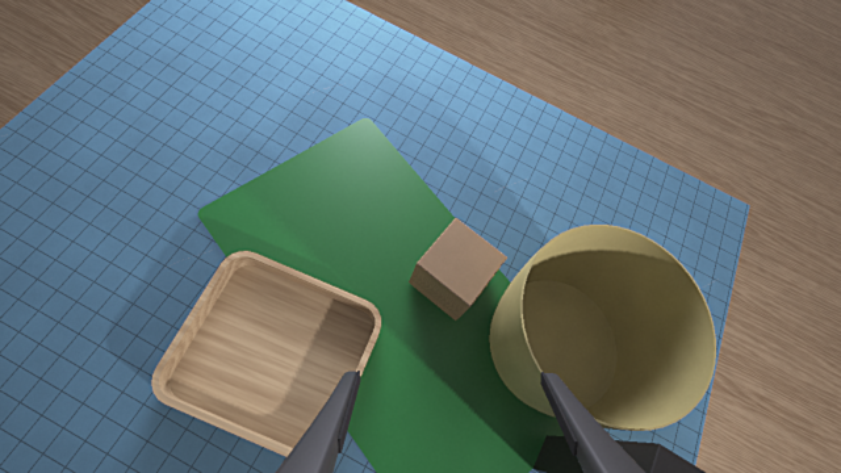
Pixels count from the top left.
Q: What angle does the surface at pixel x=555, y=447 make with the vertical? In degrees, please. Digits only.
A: 0
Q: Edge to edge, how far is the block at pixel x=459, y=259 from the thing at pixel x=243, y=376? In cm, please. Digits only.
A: 4
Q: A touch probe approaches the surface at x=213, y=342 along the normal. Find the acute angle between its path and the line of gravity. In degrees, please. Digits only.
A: 0
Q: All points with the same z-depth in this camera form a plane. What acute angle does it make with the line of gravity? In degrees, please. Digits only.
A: 66
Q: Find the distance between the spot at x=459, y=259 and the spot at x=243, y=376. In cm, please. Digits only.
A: 21
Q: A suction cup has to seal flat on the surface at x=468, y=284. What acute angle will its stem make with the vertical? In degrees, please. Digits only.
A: 0
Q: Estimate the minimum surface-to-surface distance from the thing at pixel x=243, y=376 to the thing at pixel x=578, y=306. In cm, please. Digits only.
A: 10
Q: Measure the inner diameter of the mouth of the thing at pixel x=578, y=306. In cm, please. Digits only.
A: 15
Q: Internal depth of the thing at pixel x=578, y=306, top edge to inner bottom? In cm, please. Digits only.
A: 11
